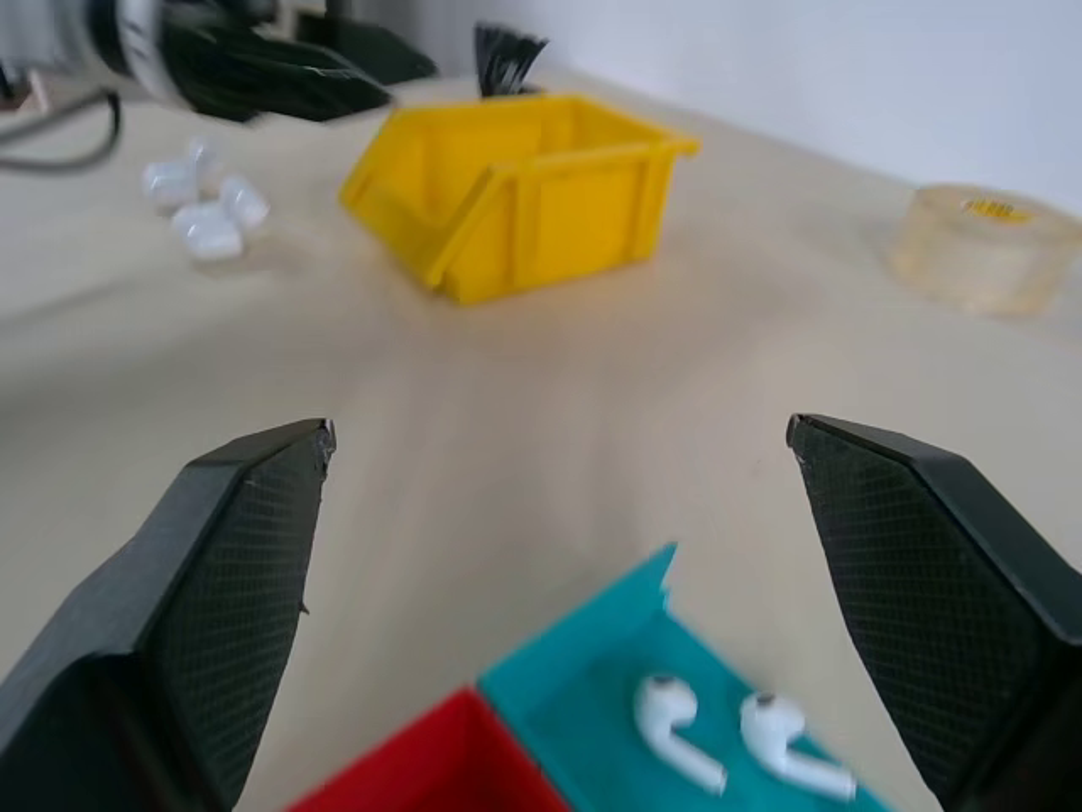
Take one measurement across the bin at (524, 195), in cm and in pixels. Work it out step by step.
True size ≈ 19.4 cm
Edges: (354, 216), (668, 178)
Size in the image = √((668 - 354)² + (216 - 178)²) = 316 px
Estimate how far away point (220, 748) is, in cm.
6.4
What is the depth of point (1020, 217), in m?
0.439
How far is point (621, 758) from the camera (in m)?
0.177
